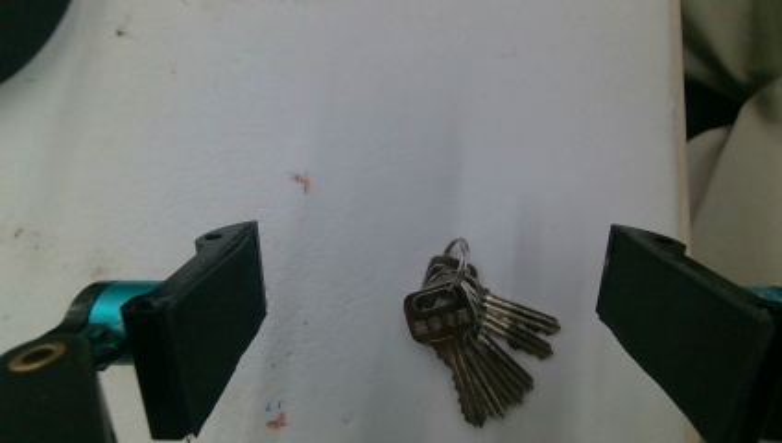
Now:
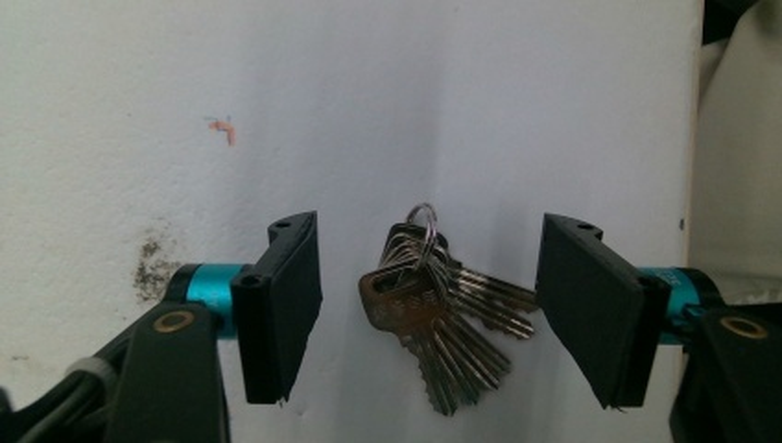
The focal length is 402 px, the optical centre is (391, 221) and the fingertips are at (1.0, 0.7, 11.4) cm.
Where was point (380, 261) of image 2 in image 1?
[423, 285]
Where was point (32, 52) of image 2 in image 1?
[168, 125]
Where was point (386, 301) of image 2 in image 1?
[426, 317]
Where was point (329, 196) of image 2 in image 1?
[381, 234]
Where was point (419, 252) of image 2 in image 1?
[453, 277]
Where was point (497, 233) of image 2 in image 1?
[519, 267]
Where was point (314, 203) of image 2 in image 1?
[369, 239]
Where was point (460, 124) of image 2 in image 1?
[487, 180]
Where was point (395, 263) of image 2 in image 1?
[434, 285]
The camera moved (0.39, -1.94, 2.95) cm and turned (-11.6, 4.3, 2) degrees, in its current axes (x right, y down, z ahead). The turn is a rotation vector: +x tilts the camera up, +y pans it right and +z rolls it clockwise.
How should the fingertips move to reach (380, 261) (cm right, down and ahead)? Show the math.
Match in image 1: (423, 285)
Lens distortion: small
Without the rotation = (423, 285) rotated by (11.6, -4.3, -2) degrees = (393, 202)
Disparity in y = 202 − 261 = -59 px
Pixels from centre = 202 − 221 = -19 px
Depth = (focal length × move down − pixels from centre × move ahead) / disparity = (402 × (-1.94) − (-19) × 2.95) / (-59) = (-779.88 − (-56.05)) / (-59) = -723.83 / (-59) = 12.3 cm
Right of the camera = (x − centre x) × depth / focal length = (380 − 391) × 12.3 / 402 = -0.3 cm
Down from the camera = (y − centre y) × depth / focal length = (261 − 221) × 12.3 / 402 = 1.2 cm
From the fingertips = (right, down, depth) − fingertips = (-0.3, 1.2, 12.3) − (1.0, 0.7, 11.4) = (-1.3, 0.5, 0.9) cm
Between the fingers? maybe
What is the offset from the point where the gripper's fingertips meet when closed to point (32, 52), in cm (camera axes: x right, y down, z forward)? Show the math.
Match in image 1: (168, 125)
Lens distortion: small
Without the rotation = (168, 125) rotated by (11.6, -4.3, -2) degrees = (103, 36)
Disparity in x = 103 − 32 = 71 px
Pixels from centre = 103 − 391 = -288 px
Depth = (focal length × move right − pixels from centre × move ahead) / disparity = (402 × 0.39 − (-288) × 2.95) / 71 = (156.78 − (-849.6)) / 71 = 1006.38 / 71 = 14.2 cm
Right of the camera = (x − centre x) × depth / focal length = (32 − 391) × 14.2 / 402 = -12.7 cm
Down from the camera = (y − centre y) × depth / focal length = (52 − 221) × 14.2 / 402 = -6.0 cm
From the fingertips = (right, down, depth) − fingertips = (-12.7, -6.0, 14.2) − (1.0, 0.7, 11.4) = (-13.7, -6.7, 2.8) cm
Between the fingers? no
